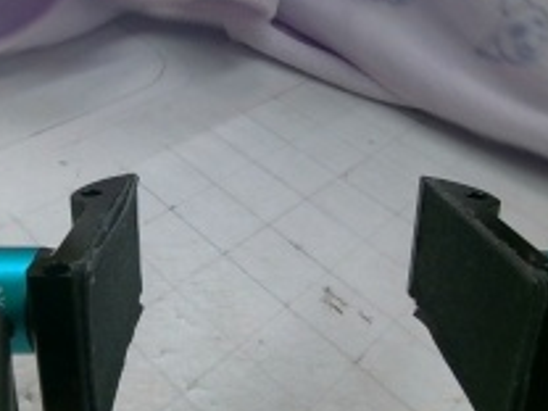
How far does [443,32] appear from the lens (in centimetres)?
24.0

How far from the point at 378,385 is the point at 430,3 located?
0.164 metres

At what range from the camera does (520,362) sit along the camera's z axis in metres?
0.075

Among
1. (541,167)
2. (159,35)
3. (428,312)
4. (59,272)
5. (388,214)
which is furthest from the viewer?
(159,35)

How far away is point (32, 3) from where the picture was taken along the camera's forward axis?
0.205m

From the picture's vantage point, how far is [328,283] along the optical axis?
0.549 ft

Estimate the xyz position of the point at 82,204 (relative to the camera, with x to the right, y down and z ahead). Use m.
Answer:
(-0.029, 0.000, 0.085)

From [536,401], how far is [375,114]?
17.8 centimetres

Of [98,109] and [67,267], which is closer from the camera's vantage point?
[67,267]

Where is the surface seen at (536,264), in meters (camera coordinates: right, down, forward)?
(0.033, 0.007, 0.076)

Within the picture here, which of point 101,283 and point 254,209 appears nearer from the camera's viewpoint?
point 101,283

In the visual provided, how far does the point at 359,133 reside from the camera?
0.751ft

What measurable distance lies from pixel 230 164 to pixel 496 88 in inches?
4.51

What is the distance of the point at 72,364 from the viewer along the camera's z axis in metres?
0.070

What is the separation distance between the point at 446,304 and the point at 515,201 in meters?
0.137

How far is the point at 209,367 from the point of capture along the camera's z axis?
139 millimetres

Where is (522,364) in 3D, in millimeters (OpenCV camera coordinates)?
(31, 20, 75)

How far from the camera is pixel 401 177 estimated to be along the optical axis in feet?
0.698

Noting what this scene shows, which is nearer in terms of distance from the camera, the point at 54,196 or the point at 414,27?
the point at 54,196

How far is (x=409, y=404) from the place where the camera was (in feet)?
0.473

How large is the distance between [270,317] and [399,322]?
0.036m

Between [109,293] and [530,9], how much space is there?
0.212 m

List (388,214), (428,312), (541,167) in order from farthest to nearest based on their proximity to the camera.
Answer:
(541,167), (388,214), (428,312)
